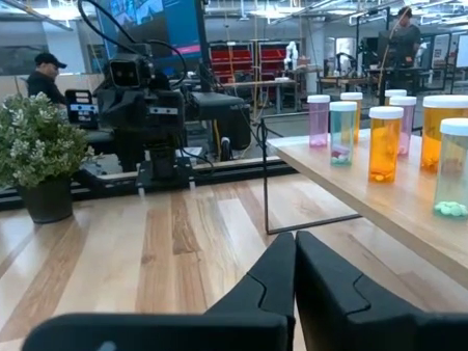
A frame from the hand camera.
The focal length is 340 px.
claw alignment to the white cap at (456, 126):
11.1 cm right, 1.8 cm up
claw alignment to the pink bottle at (317, 100):
5.5 cm right, 1.2 cm up
axial distance tip to the white cap at (456, 126):
11.5 cm
forward fingertip travel left to the pink bottle at (317, 100):
32.5 cm
